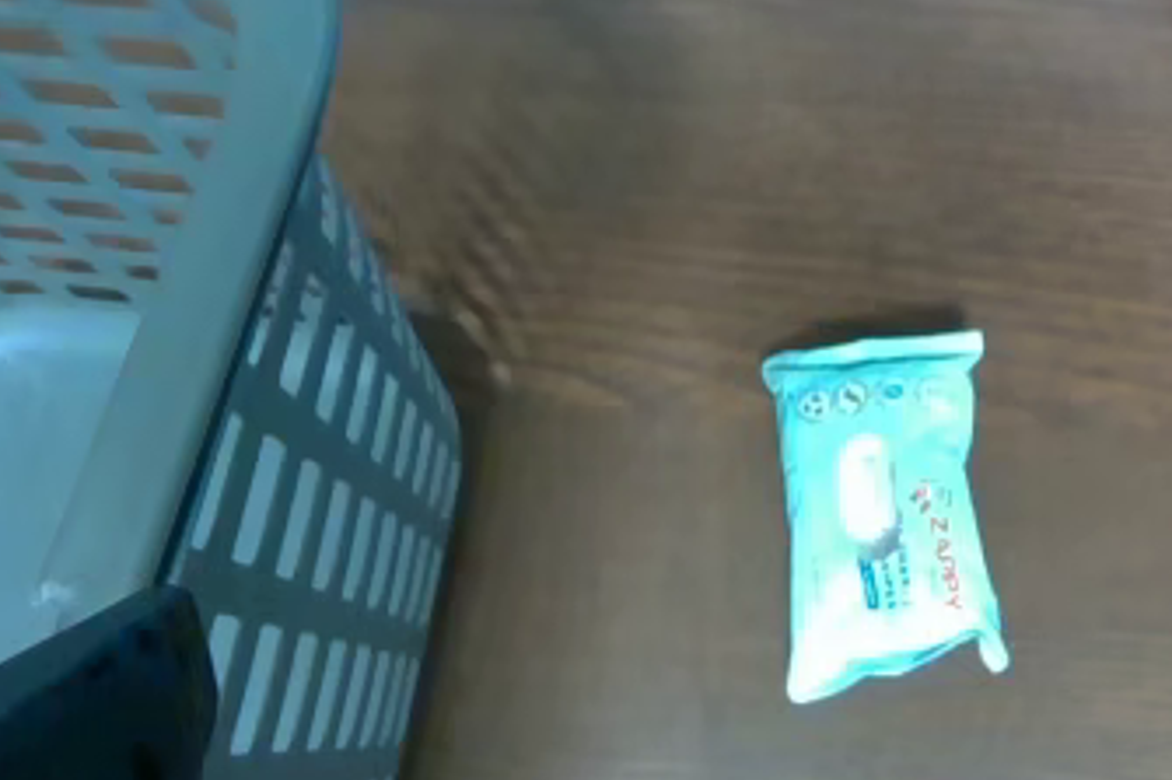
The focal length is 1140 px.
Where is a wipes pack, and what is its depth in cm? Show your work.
Position in the image: (893, 599)
Opposite edges: (871, 339), (897, 674)
Size in pixels = sqrt((897 - 871)^2 + (674 - 339)^2) = 336 px
Real size: about 12.1 cm
Distance from the camera = focal length * real size / size in pixels = 1140 * 12.1 / 336 = 41.1 cm
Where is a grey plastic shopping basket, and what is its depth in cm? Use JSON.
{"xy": [22, 372], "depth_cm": 46.0}
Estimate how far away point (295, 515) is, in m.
0.27
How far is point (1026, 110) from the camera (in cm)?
50.3
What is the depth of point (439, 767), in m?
0.41
